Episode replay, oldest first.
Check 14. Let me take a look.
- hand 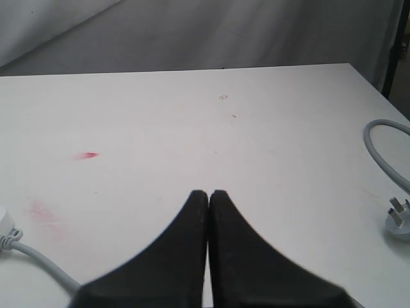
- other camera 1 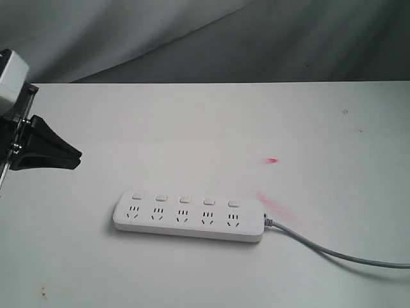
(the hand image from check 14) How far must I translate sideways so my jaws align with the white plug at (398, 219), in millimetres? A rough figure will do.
Right: 177 mm
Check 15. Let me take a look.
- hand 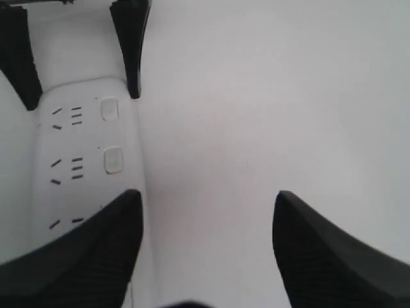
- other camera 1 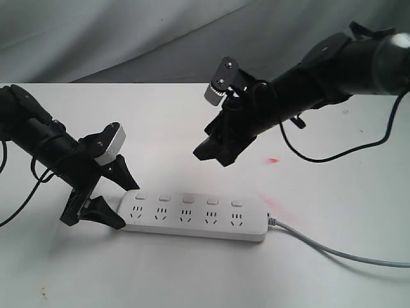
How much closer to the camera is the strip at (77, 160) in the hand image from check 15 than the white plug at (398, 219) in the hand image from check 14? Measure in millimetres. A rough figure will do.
70 mm
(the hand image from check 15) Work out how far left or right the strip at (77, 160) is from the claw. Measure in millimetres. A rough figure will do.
Left: 88 mm
